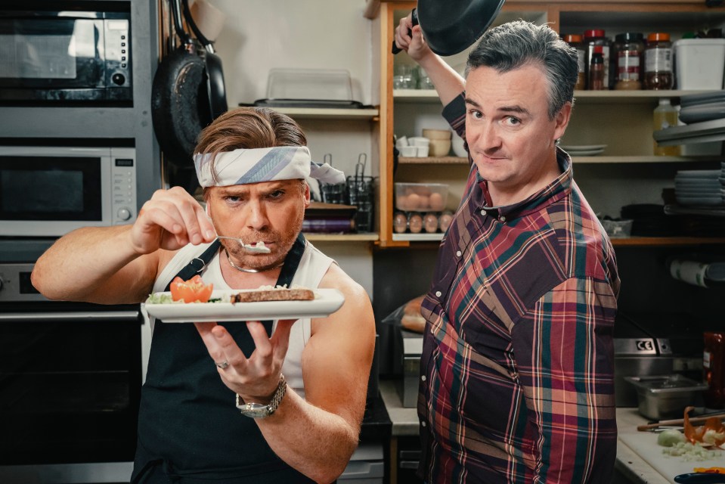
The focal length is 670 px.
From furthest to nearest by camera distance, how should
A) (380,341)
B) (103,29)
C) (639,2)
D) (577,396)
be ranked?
(380,341), (639,2), (103,29), (577,396)

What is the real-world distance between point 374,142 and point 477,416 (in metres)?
1.84

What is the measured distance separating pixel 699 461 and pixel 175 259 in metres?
1.97

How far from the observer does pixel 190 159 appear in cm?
261

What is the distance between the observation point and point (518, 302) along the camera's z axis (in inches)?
66.6

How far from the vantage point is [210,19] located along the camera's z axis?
3.17 metres

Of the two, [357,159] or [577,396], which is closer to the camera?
[577,396]

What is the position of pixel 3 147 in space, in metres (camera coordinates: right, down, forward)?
(-1.33, -0.35, 2.50)

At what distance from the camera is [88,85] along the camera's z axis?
8.14 feet

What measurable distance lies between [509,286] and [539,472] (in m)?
0.45

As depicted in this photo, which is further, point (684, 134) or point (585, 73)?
point (585, 73)

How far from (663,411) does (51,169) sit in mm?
2665

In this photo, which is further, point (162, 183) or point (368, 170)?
point (368, 170)

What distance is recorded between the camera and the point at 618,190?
3.55 meters

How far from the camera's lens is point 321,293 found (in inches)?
52.2

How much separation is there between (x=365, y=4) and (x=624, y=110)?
4.73 feet

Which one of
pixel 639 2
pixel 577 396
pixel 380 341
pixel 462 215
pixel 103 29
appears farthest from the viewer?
pixel 380 341

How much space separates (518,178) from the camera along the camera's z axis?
1.74m

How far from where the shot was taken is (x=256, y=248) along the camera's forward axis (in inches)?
60.3

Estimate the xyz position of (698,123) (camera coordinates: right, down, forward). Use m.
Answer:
(1.15, -0.41, 2.31)

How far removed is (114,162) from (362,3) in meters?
1.63

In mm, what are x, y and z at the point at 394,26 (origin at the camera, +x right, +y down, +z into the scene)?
(151, -1029, 3217)

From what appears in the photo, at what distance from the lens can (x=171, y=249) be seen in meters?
1.54
